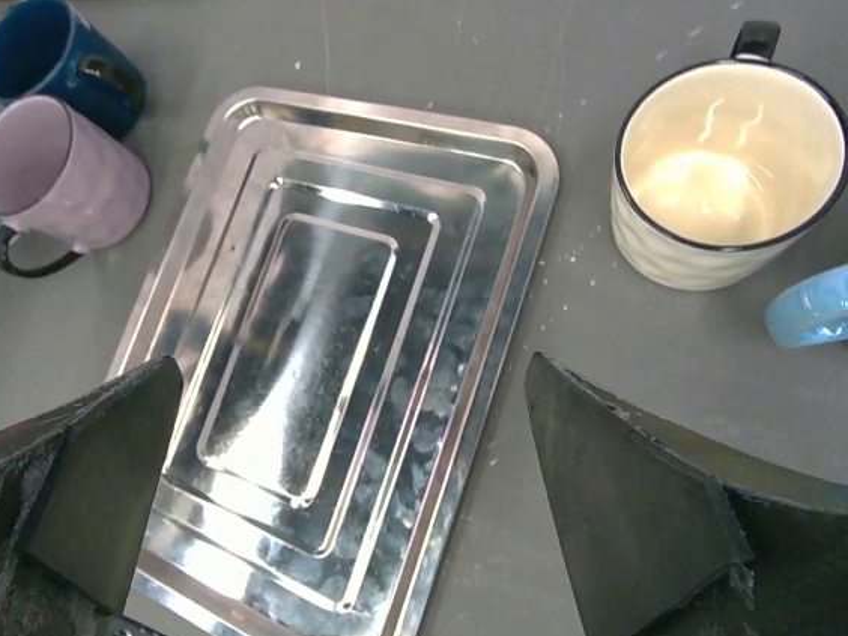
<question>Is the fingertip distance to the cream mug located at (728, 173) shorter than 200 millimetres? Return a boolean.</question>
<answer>false</answer>
